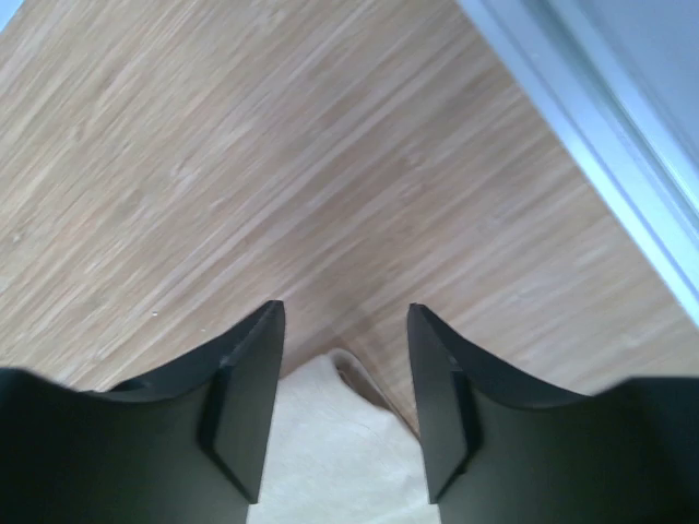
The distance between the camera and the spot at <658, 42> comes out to 14.8 cm.
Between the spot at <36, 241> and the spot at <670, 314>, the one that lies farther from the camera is the spot at <36, 241>.
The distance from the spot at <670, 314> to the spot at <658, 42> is 10.2 cm.
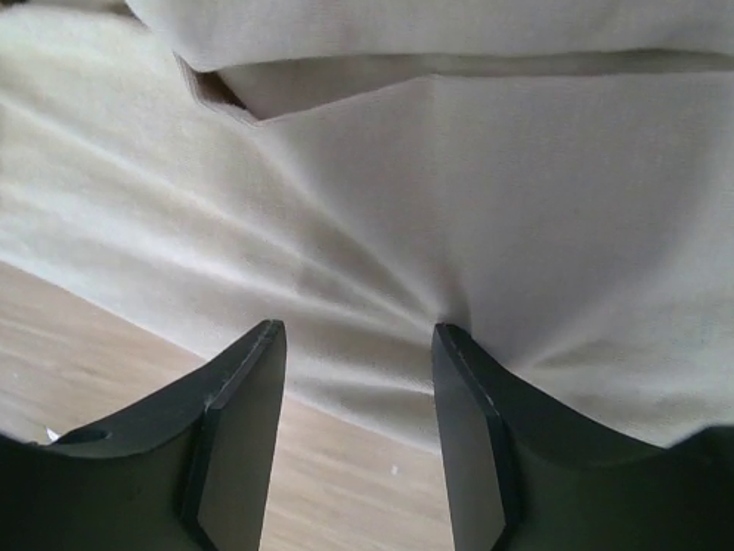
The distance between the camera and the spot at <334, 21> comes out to 12.1 cm.
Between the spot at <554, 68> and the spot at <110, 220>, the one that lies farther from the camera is the spot at <110, 220>.
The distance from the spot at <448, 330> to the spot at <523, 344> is 2.1 cm.
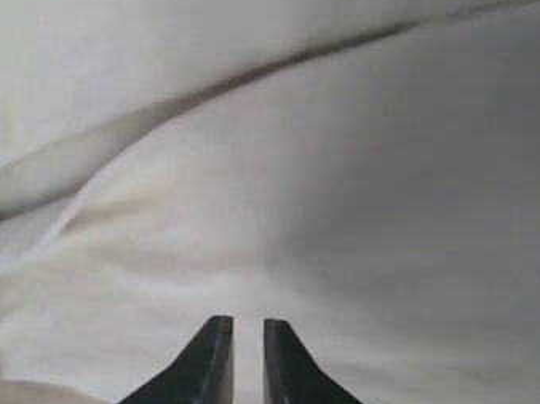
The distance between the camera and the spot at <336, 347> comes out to 17.0 cm.
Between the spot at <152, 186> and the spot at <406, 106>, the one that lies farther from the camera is the spot at <152, 186>.
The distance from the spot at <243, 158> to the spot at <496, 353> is 7.4 cm.
